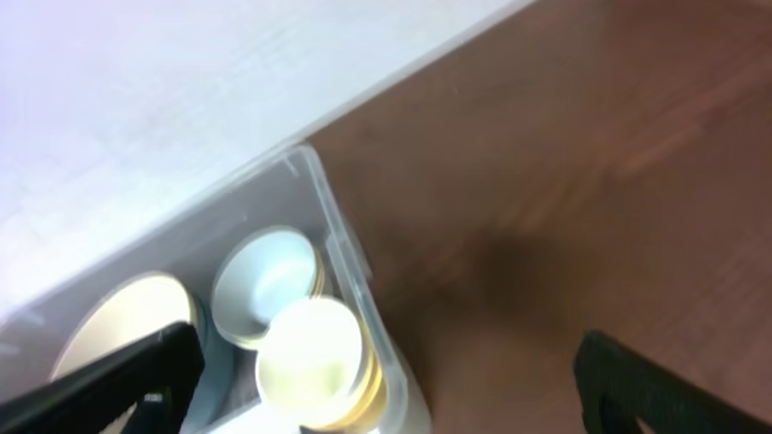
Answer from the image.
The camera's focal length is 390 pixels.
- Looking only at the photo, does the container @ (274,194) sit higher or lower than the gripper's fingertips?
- higher
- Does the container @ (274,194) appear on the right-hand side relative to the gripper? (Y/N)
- N
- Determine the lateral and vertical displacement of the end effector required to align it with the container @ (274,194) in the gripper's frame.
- left: 11.4 centimeters; down: 7.7 centimeters
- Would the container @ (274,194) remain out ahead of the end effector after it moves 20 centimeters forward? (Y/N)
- Y
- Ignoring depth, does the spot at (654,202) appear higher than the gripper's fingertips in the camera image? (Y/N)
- Y
